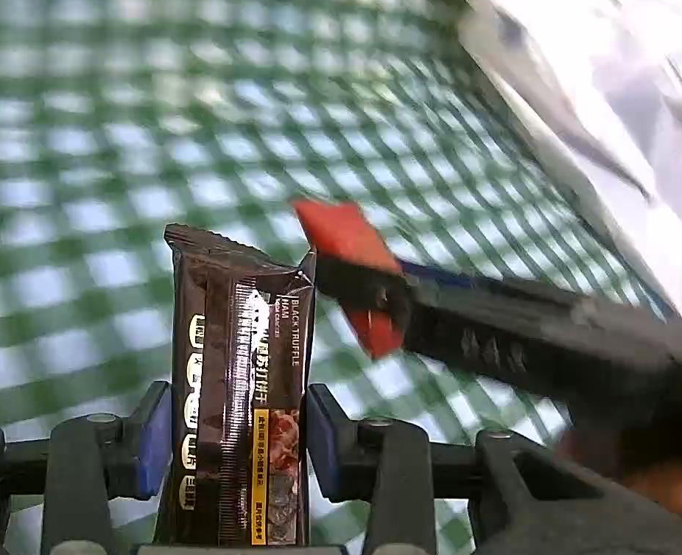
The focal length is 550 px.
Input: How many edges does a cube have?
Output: Twelve edges
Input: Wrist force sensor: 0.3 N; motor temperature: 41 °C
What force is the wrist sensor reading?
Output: The wrist force sensor reads 0.3 N.
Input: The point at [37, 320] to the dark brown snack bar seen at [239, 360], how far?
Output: Around 292 millimeters
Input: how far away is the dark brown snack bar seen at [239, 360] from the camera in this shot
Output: Around 143 millimeters
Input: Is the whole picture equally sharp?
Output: No, the packet's print is fairly clear while the background and the dark arm on the right are blurry.
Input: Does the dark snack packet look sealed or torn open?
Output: Sealed
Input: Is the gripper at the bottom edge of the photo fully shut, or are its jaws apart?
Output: Its jaws are apart, with a dark wrapped packet between them.
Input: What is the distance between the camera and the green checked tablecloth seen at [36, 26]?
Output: Around 446 millimeters
